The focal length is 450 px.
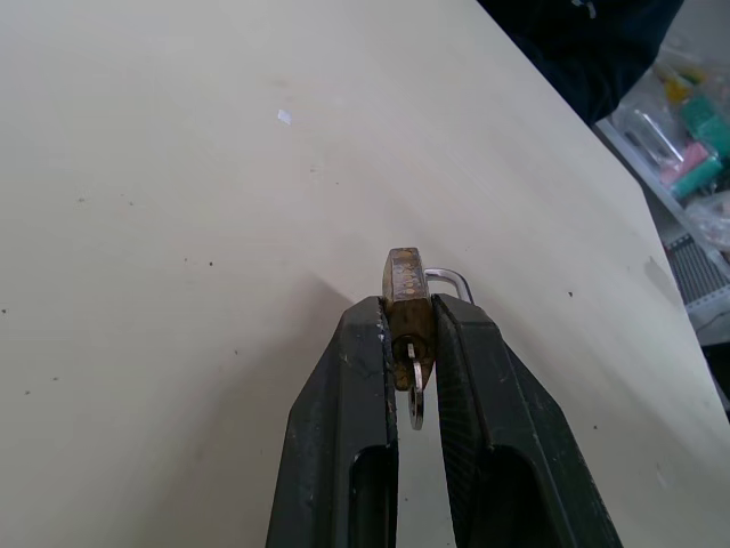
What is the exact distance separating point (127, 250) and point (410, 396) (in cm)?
6.8

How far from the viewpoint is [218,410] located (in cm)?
8.5

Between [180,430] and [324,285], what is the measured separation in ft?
0.17

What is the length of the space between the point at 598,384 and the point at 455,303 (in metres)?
0.13

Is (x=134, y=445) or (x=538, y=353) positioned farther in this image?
(x=538, y=353)

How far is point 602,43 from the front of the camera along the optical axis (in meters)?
0.75

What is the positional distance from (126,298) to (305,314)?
4.0cm

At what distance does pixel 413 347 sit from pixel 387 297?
0.01 metres

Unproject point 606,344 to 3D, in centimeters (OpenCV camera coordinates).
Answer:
(11.6, 3.3, 21.4)

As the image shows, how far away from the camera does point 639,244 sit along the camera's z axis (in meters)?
0.38

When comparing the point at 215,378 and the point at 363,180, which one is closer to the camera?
the point at 215,378

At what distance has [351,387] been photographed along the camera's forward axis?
0.222 ft

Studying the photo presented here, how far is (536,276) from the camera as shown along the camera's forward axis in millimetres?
208

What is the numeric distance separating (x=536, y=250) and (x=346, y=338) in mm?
173

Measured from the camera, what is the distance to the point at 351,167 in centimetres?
16.2

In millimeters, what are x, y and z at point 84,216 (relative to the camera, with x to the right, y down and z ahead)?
(-58, -12, 93)

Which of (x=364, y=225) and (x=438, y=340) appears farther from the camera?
(x=364, y=225)

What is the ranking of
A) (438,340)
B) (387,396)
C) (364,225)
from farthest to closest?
(364,225) → (438,340) → (387,396)

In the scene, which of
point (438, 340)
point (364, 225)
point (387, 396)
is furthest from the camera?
point (364, 225)

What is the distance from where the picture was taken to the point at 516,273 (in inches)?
7.66

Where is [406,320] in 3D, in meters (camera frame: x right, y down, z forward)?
(0.009, 0.009, 0.096)

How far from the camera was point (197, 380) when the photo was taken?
0.09 m

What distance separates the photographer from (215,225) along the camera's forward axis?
111 mm
